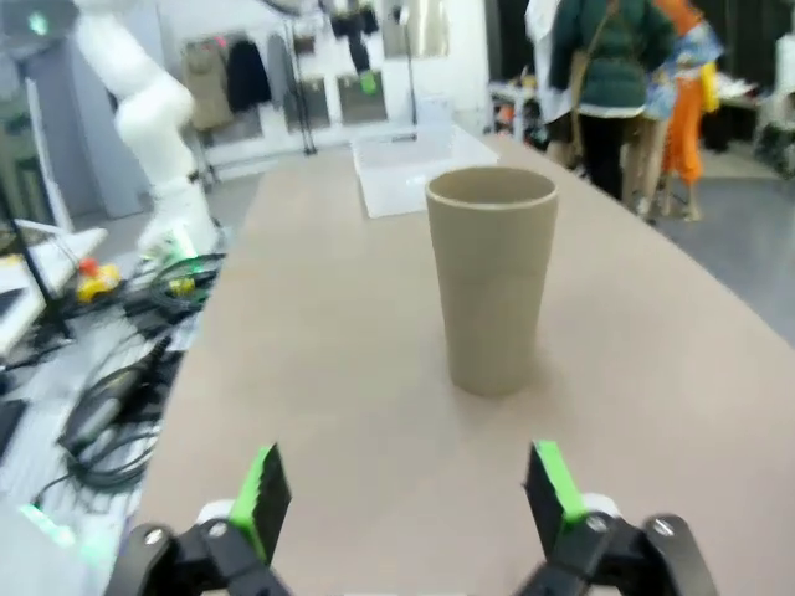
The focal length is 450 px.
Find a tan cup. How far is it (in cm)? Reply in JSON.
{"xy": [492, 216], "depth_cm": 24.4}
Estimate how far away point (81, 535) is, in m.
0.37
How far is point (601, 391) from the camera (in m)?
0.33
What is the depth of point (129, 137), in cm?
69.7
